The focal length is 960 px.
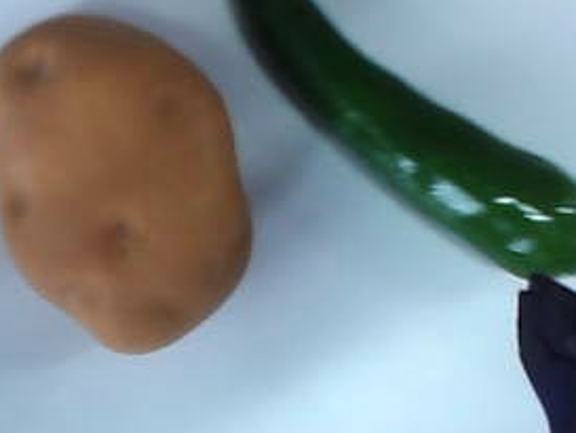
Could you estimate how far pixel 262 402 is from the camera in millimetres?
290

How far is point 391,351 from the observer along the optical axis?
0.294 meters

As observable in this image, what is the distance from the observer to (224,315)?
288 mm

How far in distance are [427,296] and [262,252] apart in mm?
51

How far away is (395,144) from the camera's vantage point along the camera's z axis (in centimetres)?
25.6

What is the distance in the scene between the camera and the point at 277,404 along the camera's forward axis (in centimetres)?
29.0

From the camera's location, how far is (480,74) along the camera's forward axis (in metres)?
0.294

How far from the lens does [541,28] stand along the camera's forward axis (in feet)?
0.975

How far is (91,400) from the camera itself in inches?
11.13

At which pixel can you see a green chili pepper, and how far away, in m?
(393,129), 0.256 m

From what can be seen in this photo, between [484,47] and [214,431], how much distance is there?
5.53 inches

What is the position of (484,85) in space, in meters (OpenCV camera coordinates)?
(0.059, -0.040, 0.294)

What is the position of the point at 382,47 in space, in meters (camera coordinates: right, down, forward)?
(0.029, -0.051, 0.290)

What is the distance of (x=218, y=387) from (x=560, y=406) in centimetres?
19.5

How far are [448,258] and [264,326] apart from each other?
0.194 ft

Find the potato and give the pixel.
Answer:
(117,182)
